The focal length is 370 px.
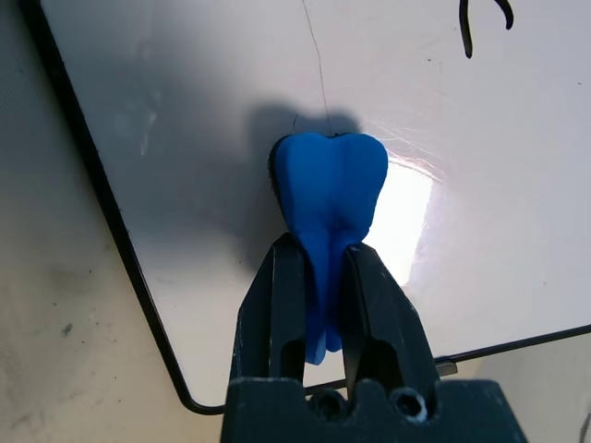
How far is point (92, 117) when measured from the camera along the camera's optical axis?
0.107m

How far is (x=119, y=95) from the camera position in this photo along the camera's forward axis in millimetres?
107

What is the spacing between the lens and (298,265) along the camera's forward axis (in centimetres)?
9.7

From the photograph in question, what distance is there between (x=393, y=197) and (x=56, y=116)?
114mm

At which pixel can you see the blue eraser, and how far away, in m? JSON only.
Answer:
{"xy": [327, 185], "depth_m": 0.109}

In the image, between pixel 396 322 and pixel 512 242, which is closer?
pixel 396 322

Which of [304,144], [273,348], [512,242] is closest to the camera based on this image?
[273,348]

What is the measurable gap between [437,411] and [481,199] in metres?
0.111

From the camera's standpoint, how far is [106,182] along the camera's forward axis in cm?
11.4

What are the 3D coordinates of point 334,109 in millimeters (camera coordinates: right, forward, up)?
(15, 123, 38)

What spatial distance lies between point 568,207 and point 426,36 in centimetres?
10.2

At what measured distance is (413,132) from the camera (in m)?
0.132

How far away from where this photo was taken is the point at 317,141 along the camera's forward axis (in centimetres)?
10.7

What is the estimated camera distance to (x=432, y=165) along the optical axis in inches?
5.45

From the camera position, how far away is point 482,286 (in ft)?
0.540

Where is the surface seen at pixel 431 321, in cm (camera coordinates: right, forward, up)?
(6.5, 16.7, -4.6)

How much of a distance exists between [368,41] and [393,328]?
8.9 centimetres
